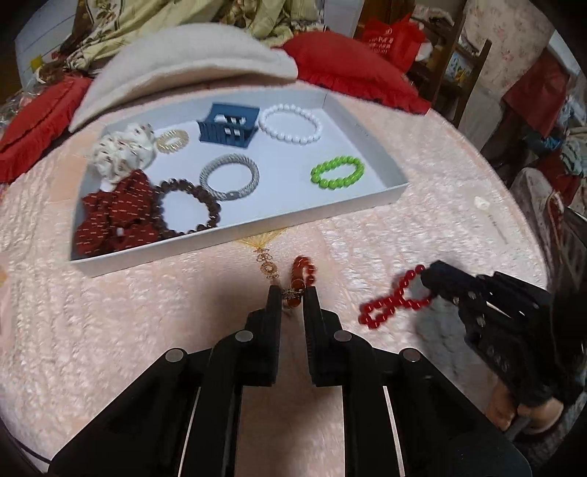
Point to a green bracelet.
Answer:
(338, 173)

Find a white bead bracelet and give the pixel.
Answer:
[292, 123]

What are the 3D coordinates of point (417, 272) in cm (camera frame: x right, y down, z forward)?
(11.6, 2.9, 18.3)

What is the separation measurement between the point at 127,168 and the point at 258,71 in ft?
0.872

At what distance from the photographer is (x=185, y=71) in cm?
25.6

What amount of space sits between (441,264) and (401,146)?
9.10 inches

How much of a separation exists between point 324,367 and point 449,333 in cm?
18.7

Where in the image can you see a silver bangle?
(229,176)

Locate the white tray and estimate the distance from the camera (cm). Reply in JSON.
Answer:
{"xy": [281, 189], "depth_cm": 21.8}

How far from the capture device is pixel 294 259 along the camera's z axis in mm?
186

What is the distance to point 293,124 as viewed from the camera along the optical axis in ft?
0.924

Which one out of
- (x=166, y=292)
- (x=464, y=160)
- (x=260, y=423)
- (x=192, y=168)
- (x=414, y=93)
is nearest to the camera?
(x=260, y=423)

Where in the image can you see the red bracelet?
(389, 305)

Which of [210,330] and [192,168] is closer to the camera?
[210,330]

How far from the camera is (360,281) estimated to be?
0.608 ft

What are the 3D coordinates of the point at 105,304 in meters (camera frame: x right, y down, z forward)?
(-0.154, 0.053, 0.135)

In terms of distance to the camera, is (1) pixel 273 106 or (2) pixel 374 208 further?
(1) pixel 273 106

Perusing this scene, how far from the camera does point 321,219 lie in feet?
0.685

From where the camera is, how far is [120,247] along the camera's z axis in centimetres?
13.6

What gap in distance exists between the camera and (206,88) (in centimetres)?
31.7

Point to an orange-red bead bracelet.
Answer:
(303, 270)

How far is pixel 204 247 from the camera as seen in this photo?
0.567 ft

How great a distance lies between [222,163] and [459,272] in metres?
0.246
